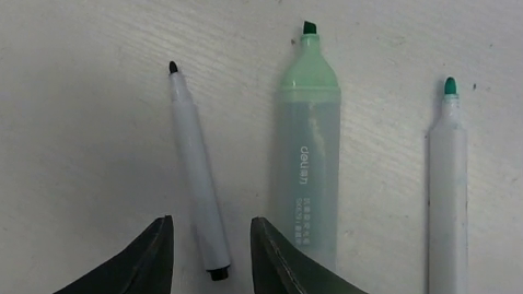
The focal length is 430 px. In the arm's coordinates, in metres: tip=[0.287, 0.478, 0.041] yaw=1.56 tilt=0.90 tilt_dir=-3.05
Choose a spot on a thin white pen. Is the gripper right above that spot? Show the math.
Thin white pen: at (209, 228)
Going straight down, the gripper lands at: (218, 205)
Offset right in the image ≈ -0.004 m
Offset up in the image ≈ -0.009 m
Image right, in the arm's axes = (cos(yaw), sin(yaw)) = (cos(1.56), sin(1.56)) = (0.011, 1.000)
Image up, in the arm's axes = (-sin(yaw), cos(yaw)) = (-1.000, 0.011)
Move = offset right * image right + offset up * image up = -0.004 * (0.011, 1.000) + (-0.009) * (-1.000, 0.011) = (0.009, -0.004) m
Target = tip + move = (0.287, 0.478) + (0.009, -0.004) = (0.296, 0.474) m
Length of the move = sqrt(0.009^2 + (-0.004)^2) = 0.010 m
Lined up (within 0.02 m)? 0.010 < 0.02, so yes
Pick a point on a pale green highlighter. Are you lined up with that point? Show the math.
Pale green highlighter: at (306, 169)
Going straight down, the gripper lands at: (218, 205)
Offset right in the image ≈ 0.034 m
Offset up in the image ≈ 0.014 m
Image right, in the arm's axes = (cos(yaw), sin(yaw)) = (cos(1.56), sin(1.56)) = (0.011, 1.000)
Image up, in the arm's axes = (-sin(yaw), cos(yaw)) = (-1.000, 0.011)
Move = offset right * image right + offset up * image up = 0.034 * (0.011, 1.000) + 0.014 * (-1.000, 0.011) = (-0.014, 0.034) m
Target = tip + move = (0.287, 0.478) + (-0.014, 0.034) = (0.273, 0.512) m
Length of the move = sqrt((-0.014)^2 + 0.034^2) = 0.037 m
Lined up (within 0.02 m)? 0.037 >= 0.02, so no
